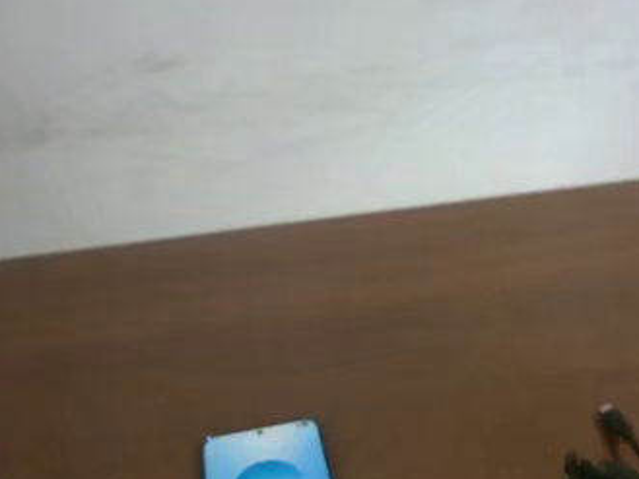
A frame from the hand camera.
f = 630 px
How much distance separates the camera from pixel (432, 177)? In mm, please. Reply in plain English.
Relative to the camera, pixel (432, 177) sits at a depth of 629 mm.
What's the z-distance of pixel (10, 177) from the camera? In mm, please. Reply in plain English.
From where the picture was taken, pixel (10, 177) is about 565 mm away.
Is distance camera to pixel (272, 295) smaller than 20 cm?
No
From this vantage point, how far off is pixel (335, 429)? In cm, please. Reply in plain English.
Measured from the camera, pixel (335, 429) is 39.9 cm away.
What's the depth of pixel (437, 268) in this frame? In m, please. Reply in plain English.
In this image, the depth of pixel (437, 268) is roughly 0.547 m.
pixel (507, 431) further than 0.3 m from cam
Yes
